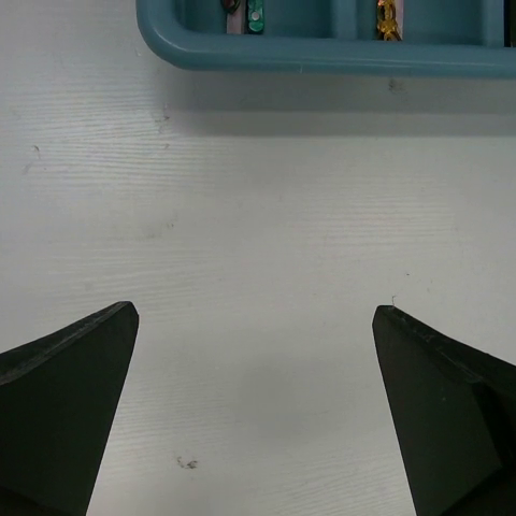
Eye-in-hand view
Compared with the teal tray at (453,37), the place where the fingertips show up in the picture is lower.
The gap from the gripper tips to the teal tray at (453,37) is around 315 mm.
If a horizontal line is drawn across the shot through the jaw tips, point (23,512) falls below it.
